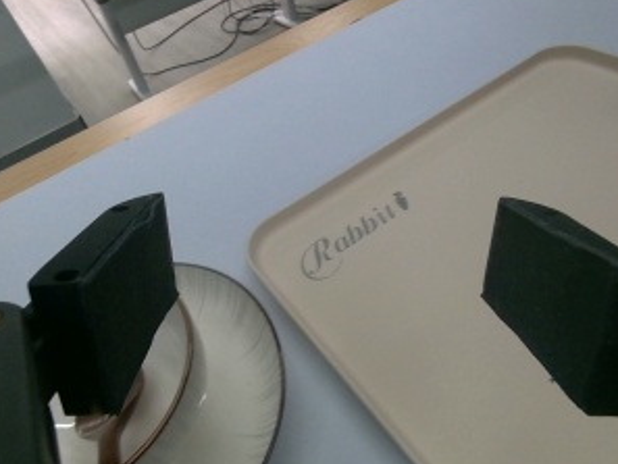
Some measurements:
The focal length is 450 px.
Query: Depth estimate for the plate seen at (223, 369), please.
Result: 273 millimetres
Query: Of the two, pixel (346, 150) and pixel (229, 19), which one is farther back?
Result: Pixel (229, 19)
Query: Let me know how far beyond pixel (519, 148) pixel (119, 144) sits along the viewing direction.
Result: 102 millimetres
